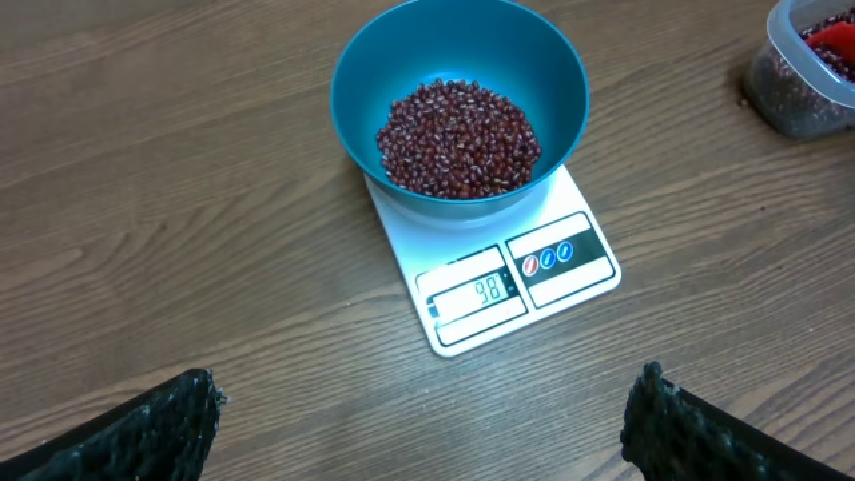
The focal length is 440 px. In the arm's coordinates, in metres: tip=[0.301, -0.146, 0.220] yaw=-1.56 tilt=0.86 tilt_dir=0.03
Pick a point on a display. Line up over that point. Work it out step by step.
Display: pixel (473, 295)
Where the gripper would land: (432, 416)
Error right in the image ≈ 0.030 m
Error up in the image ≈ 0.082 m
Image right, in the arm's axes = (cos(yaw), sin(yaw)) = (cos(-1.56), sin(-1.56)) = (0.011, -1.000)
Image up, in the arm's axes = (-sin(yaw), cos(yaw)) = (1.000, 0.011)
Move = error right × image right + error up × image up = 0.030 × (0.011, -1.000) + 0.082 × (1.000, 0.011) = (0.082, -0.029) m
Target = tip + move = (0.301, -0.146) + (0.082, -0.029) = (0.383, -0.175) m
Length of the move = √(0.082² + (-0.029)²) = 0.087 m
Lined up before moving (within 0.02 m)? 0.087 ≥ 0.02, so no
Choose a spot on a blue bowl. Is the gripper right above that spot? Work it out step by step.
Blue bowl: pixel (482, 40)
Where the gripper would land: (432, 416)
Error right in the image ≈ 0.038 m
Error up in the image ≈ 0.268 m
Image right, in the arm's axes = (cos(yaw), sin(yaw)) = (cos(-1.56), sin(-1.56)) = (0.011, -1.000)
Image up, in the arm's axes = (-sin(yaw), cos(yaw)) = (1.000, 0.011)
Move = error right × image right + error up × image up = 0.038 × (0.011, -1.000) + 0.268 × (1.000, 0.011) = (0.268, -0.035) m
Target = tip + move = (0.301, -0.146) + (0.268, -0.035) = (0.569, -0.181) m
Length of the move = √(0.268² + (-0.035)²) = 0.270 m
Lined up (within 0.02 m)? 0.270 ≥ 0.02, so no
